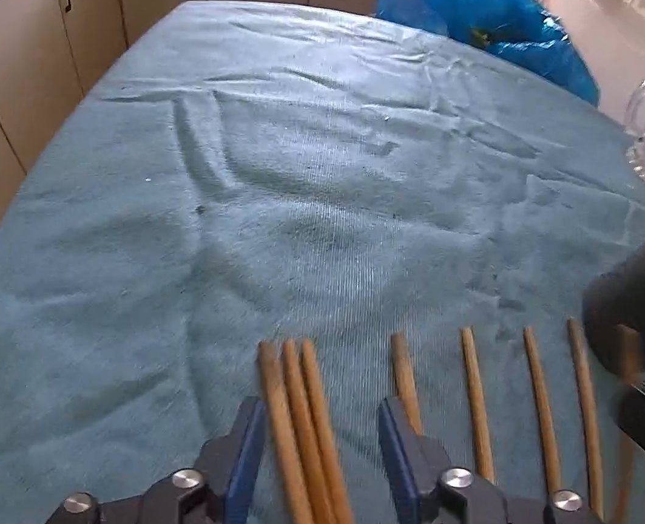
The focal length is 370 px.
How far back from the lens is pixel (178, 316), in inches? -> Approximately 6.3in
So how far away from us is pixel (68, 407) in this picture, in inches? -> Approximately 5.0in
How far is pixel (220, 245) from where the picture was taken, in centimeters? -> Approximately 18.3cm
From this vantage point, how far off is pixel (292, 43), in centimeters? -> Approximately 31.3cm
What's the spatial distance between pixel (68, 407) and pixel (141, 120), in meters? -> Approximately 0.192m
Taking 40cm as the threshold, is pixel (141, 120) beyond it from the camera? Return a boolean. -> False
